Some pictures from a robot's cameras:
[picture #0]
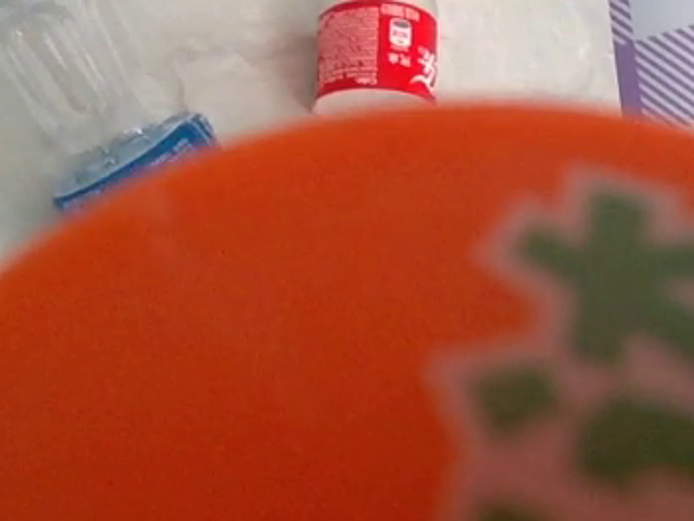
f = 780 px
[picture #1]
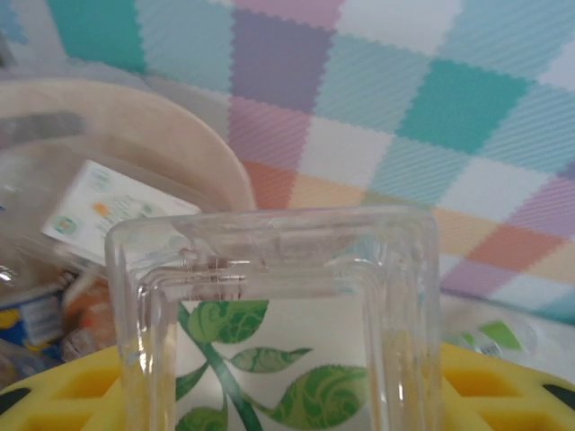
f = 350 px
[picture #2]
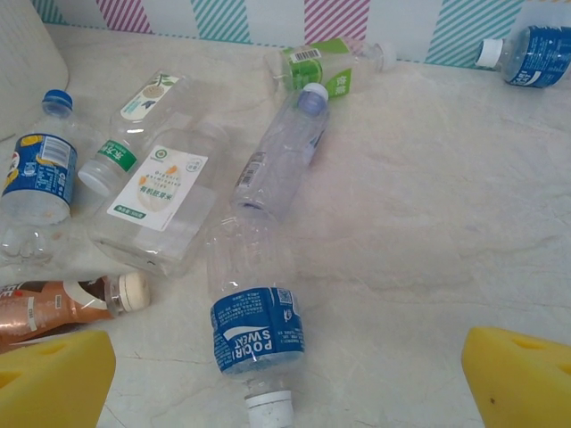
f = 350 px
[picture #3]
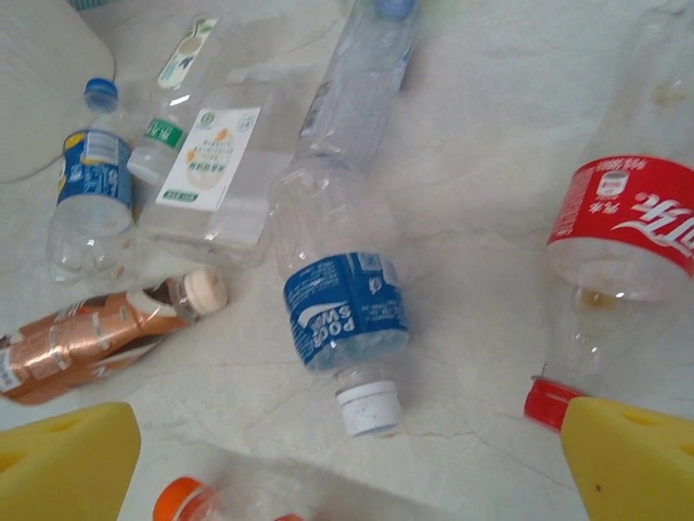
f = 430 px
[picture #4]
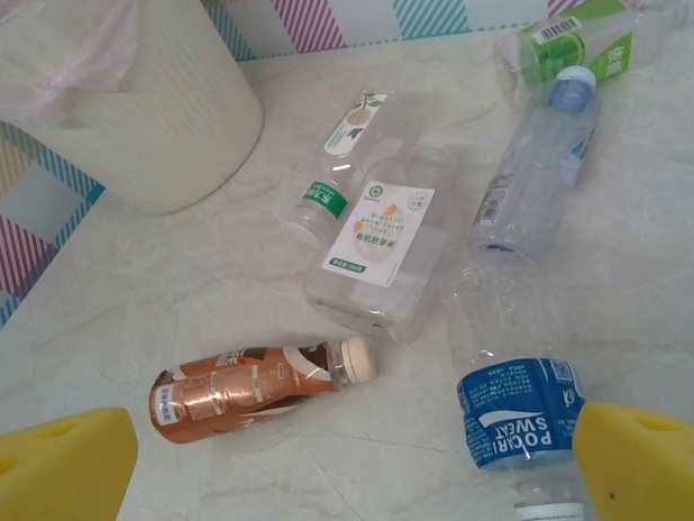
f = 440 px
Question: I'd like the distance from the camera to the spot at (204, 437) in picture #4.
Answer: roughly 32.2 cm

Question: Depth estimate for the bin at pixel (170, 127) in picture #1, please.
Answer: roughly 28.4 cm

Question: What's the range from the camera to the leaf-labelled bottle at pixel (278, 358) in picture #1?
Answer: roughly 6.1 cm

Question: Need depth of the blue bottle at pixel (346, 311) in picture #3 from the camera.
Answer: roughly 21.2 cm

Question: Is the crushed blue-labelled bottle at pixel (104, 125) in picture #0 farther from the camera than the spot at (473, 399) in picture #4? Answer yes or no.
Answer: yes

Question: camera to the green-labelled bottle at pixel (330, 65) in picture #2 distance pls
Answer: roughly 40.2 cm

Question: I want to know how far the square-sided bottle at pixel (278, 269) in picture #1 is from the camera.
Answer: roughly 6.4 cm

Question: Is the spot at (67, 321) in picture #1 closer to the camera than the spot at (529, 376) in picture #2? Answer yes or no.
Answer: no

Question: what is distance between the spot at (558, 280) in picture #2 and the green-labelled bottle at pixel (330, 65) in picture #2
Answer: roughly 31.0 cm

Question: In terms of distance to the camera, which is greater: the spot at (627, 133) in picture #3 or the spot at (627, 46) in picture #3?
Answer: the spot at (627, 46) in picture #3

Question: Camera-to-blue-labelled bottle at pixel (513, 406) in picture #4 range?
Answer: roughly 22.2 cm

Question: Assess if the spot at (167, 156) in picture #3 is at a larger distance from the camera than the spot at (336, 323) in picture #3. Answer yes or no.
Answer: yes

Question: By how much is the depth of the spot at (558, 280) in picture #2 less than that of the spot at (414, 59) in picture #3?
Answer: 4.7 cm

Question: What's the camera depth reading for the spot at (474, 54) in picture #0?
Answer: roughly 51.1 cm

